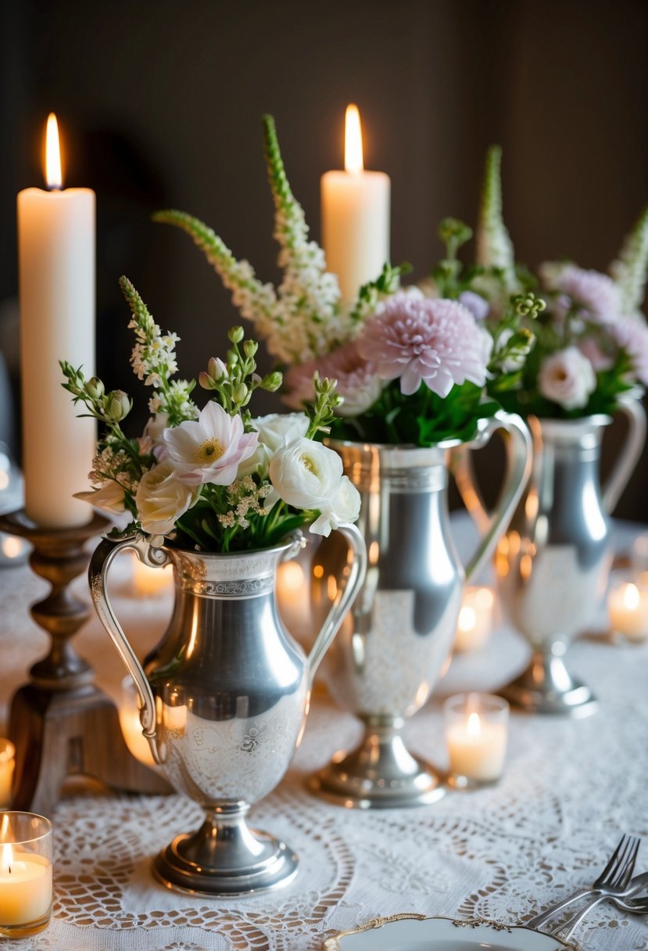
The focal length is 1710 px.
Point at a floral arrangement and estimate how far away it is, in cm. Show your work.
Pixel: (376, 333)
Edges: (159, 213), (499, 404)
Size in pixels = √((499 - 159)² + (404 - 213)²) = 390 px
Physical size ≈ 25.6 cm
Depth = focal length · physical size / size in pixels = 1710 · 25.6 / 390 = 112.2 cm
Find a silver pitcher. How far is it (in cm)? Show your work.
Pixel: (404, 608)
Edges: (361, 805), (441, 443)
Size in pixels = √((441 - 361)² + (805 - 443)²) = 371 px
Physical size ≈ 24.8 cm
Depth = focal length · physical size / size in pixels = 1710 · 24.8 / 371 = 114.3 cm
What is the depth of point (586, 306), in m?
1.286
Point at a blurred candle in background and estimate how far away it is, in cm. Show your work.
Pixel: (55, 339)
Edges: (52, 114), (55, 528)
Size in pixels = √((55 - 52)² + (528 - 114)²) = 414 px
Physical size ≈ 26.2 cm
Depth = focal length · physical size / size in pixels = 1710 · 26.2 / 414 = 108.2 cm
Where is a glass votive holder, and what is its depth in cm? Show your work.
Pixel: (475, 739)
Edges: (473, 787), (477, 694)
Size in pixels = √((477 - 473)² + (787 - 694)²) = 93 px
Physical size ≈ 6.4 cm
Depth = focal length · physical size / size in pixels = 1710 · 6.4 / 93 = 117.7 cm
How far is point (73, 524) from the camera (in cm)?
110.7
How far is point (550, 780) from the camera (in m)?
1.184
